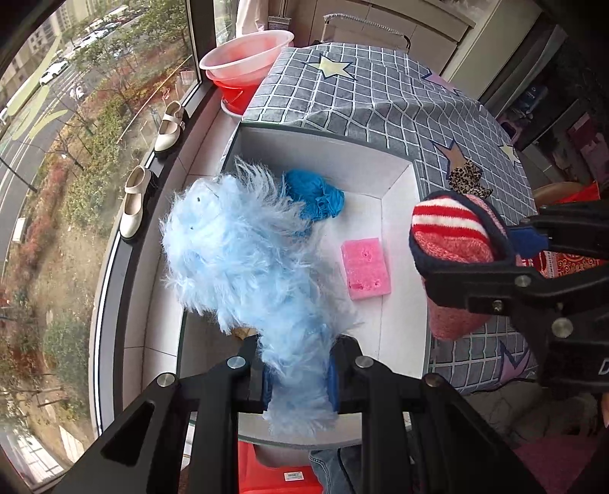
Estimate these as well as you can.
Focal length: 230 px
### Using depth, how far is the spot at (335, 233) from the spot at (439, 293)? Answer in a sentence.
In the real scene, the spot at (335, 233) and the spot at (439, 293) are separated by 0.21 metres, point to point.

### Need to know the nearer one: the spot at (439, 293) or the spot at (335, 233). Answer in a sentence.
For the spot at (439, 293) versus the spot at (335, 233), closer to the camera is the spot at (439, 293).

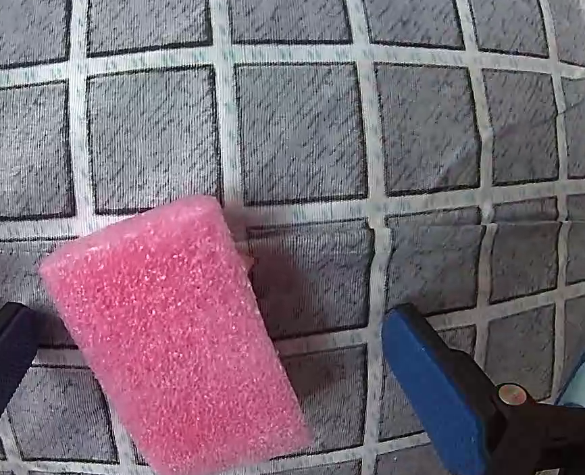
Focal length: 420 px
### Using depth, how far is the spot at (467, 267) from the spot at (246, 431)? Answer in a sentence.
In the real scene, the spot at (467, 267) and the spot at (246, 431) are separated by 0.08 metres, point to point.

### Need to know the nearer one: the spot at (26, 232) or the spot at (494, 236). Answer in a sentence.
For the spot at (26, 232) versus the spot at (494, 236), closer to the camera is the spot at (26, 232).

